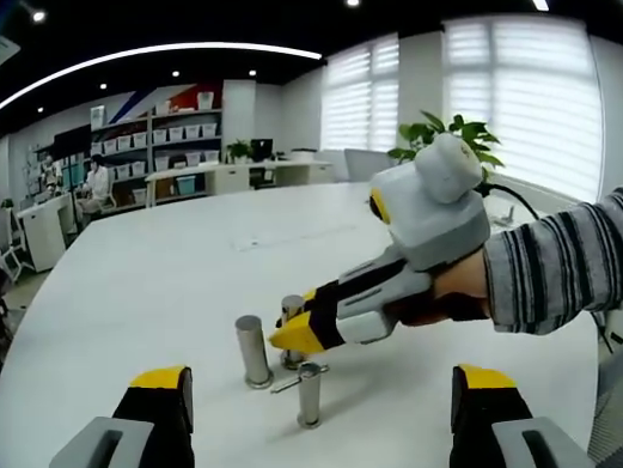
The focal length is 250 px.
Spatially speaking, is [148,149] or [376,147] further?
[148,149]

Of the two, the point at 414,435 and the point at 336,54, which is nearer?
the point at 414,435

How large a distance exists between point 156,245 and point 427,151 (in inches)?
20.99

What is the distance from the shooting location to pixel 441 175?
127 mm

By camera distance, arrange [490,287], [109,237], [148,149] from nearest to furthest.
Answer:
[490,287]
[109,237]
[148,149]

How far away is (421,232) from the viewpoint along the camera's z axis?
139 millimetres

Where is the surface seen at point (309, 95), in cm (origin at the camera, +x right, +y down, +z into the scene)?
(-5.6, -281.2, 458.2)

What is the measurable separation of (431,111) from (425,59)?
0.73 metres

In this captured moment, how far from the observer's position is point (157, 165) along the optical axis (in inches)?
164.14

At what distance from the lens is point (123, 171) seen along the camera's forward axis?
3852 mm

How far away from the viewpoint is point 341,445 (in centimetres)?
13.0

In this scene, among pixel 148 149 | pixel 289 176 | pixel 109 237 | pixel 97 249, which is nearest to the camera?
pixel 97 249

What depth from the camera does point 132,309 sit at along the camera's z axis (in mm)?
264

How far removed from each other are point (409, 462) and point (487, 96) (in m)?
2.85

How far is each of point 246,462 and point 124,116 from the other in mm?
5872

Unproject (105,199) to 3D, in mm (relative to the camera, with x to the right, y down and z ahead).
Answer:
(-3162, -632, 2940)

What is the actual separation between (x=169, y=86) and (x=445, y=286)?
5936 mm

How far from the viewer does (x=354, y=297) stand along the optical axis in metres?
0.17

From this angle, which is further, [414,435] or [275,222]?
[275,222]

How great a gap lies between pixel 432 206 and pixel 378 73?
3.82m

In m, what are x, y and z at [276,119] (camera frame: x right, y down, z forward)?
(-0.792, -2.651, 5.380)

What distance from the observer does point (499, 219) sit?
0.78 metres

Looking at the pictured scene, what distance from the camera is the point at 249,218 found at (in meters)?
0.67
